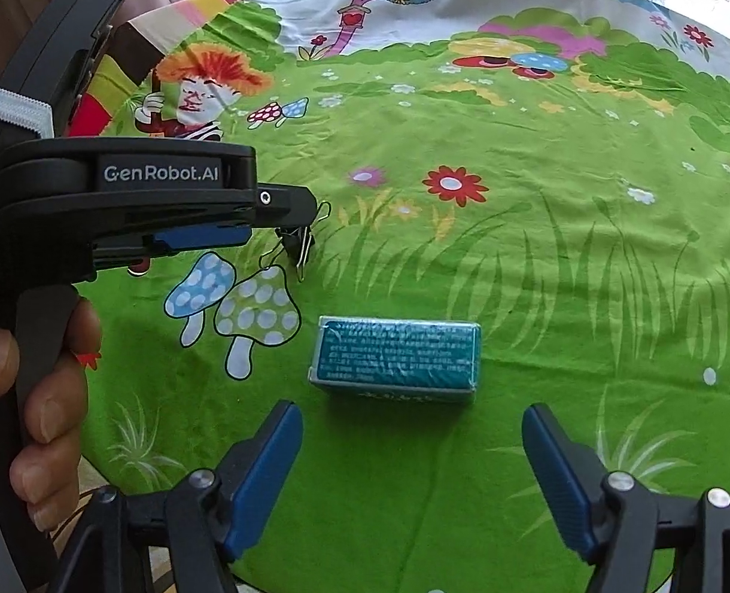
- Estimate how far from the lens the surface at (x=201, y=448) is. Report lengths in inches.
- 6.9 in
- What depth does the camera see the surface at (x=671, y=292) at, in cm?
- 15.3 cm
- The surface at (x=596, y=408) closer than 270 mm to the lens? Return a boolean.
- true
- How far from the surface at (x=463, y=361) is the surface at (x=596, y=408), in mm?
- 73 mm
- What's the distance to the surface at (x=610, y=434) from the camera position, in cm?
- 13.3 cm
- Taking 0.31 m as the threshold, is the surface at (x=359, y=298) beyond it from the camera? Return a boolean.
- false
